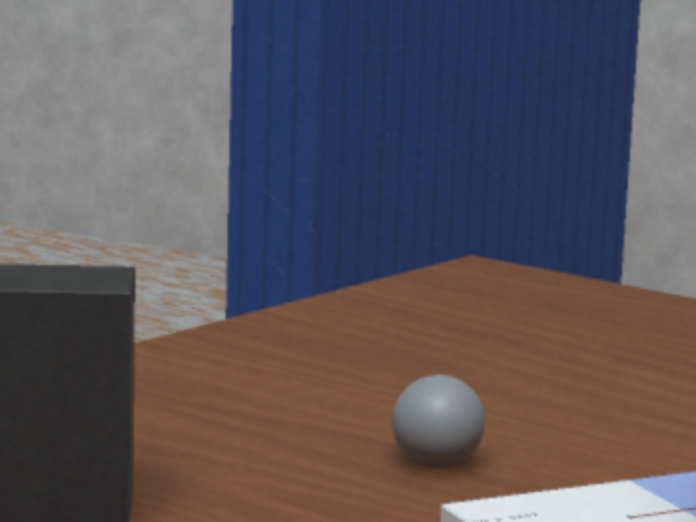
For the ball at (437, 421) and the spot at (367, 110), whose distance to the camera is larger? the spot at (367, 110)
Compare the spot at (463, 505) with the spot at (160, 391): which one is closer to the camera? the spot at (463, 505)
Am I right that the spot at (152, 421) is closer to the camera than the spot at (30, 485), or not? no
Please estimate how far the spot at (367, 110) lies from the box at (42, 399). approximately 109.7cm
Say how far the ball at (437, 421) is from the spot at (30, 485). approximately 17.7cm
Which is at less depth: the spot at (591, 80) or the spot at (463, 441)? the spot at (463, 441)
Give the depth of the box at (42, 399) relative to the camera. approximately 79.8cm
